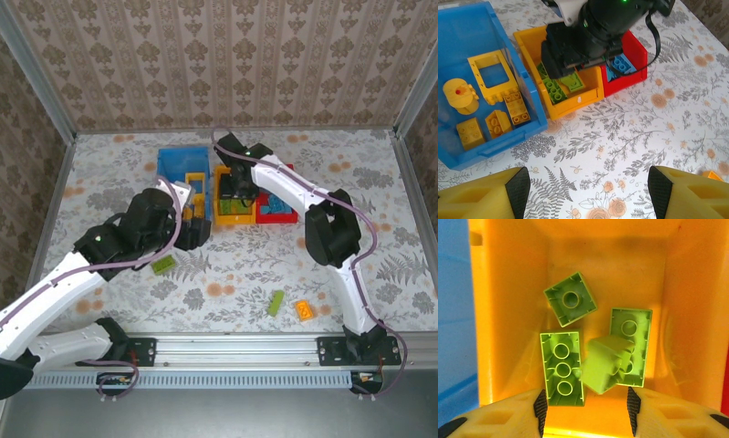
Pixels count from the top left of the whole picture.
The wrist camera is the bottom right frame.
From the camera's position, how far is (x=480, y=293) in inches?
3.38

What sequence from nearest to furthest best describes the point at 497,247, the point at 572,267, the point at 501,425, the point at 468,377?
the point at 501,425 → the point at 497,247 → the point at 572,267 → the point at 468,377

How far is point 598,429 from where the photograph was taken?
131 mm

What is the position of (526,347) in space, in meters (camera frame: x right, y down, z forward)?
(-0.042, 0.014, 0.128)

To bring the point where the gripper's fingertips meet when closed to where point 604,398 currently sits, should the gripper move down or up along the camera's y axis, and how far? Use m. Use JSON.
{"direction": "down", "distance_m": 0.028}

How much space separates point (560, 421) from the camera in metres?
0.137

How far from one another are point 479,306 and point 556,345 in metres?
0.064

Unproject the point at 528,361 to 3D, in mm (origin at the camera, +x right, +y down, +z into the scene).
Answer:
(-43, 24, 132)

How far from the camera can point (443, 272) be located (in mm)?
154

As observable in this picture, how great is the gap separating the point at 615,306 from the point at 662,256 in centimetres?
5.3

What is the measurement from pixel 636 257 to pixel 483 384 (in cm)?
13.8

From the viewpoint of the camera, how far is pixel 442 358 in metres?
0.159

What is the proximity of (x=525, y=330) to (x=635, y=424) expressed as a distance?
3.50 inches

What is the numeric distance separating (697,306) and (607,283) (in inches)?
3.05

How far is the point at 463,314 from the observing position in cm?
17.0

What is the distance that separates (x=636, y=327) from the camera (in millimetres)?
139

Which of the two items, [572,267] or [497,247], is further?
[572,267]

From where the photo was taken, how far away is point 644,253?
14.0 cm

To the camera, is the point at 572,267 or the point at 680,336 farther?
the point at 572,267

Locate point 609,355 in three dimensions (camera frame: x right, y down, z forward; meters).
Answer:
(0.015, 0.018, 0.113)

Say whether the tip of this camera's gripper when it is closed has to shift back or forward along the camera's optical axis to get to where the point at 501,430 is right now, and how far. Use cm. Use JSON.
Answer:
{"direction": "back", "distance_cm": 3.8}

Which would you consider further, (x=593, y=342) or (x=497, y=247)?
(x=593, y=342)

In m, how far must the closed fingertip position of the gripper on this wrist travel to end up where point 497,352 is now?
0.053

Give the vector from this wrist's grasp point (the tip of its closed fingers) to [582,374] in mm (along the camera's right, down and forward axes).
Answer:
(-3, -3, 32)

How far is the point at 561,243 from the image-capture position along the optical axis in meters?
0.147

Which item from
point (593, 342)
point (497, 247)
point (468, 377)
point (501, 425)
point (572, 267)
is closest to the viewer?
point (501, 425)

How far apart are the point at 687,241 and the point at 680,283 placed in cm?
2.4
